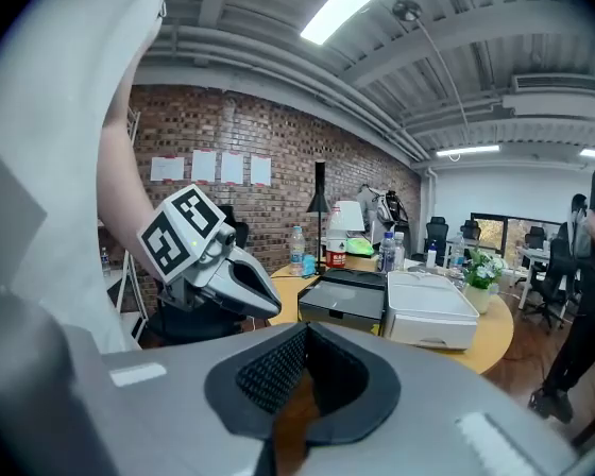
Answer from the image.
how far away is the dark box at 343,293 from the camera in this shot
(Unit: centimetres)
Roughly 39.9 cm.
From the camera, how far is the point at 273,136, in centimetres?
Roughly 161.4 cm.
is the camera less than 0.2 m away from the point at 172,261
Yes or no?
Yes.
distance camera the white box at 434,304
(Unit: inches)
Roughly 10.2 in.
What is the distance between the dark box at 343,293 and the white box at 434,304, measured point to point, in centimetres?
Roughly 21.8 cm.
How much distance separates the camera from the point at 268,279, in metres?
Roughly 0.234 m.
